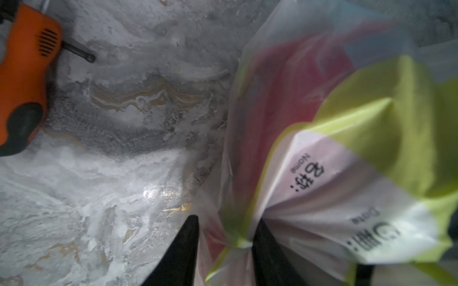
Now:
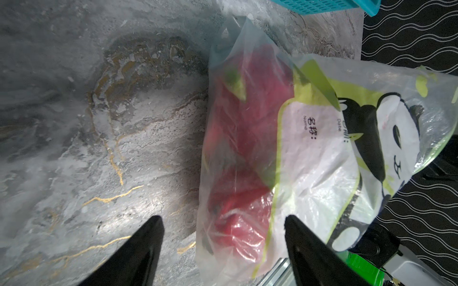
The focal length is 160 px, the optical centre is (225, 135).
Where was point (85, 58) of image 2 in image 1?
[252, 40]
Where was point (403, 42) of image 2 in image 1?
out of view
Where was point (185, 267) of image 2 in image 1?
hidden
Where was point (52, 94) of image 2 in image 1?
[225, 72]
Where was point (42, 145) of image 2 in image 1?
[211, 115]
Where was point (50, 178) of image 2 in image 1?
[210, 144]
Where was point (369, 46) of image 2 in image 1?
out of view
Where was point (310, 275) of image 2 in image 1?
on the gripper
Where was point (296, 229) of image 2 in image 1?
on the gripper
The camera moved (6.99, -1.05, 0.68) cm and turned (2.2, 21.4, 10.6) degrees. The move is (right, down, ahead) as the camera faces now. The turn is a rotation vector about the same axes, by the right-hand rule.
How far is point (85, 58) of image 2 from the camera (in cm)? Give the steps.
In image 1: (252, 40)
Lens distortion: small, but non-square pixels can throw off triangulation
Depth ≈ 12.7 cm
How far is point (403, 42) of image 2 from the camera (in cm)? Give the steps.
In image 1: out of view, so can't triangulate
Depth ≈ 50.9 cm
